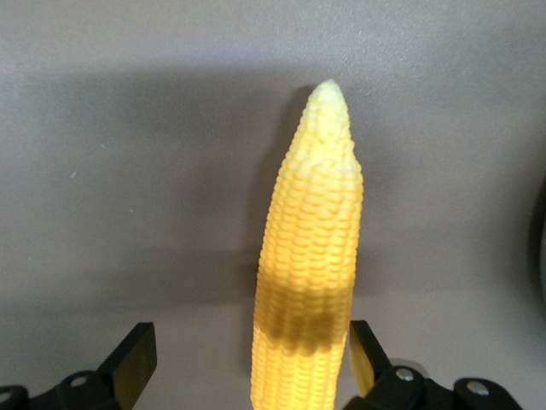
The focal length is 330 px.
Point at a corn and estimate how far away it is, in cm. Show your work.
Pixel: (308, 256)
Endpoints: (263, 242), (356, 251)
Span in the image = √((356 − 263)² + (251 − 242)²) = 93 px
Real span ≈ 4.1 cm
Distance from the camera = focal length × real span ÷ span in the image = 330 × 4.1 ÷ 93 = 14.5 cm
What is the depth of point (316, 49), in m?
0.142
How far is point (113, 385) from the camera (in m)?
0.111
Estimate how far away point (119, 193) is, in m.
0.168
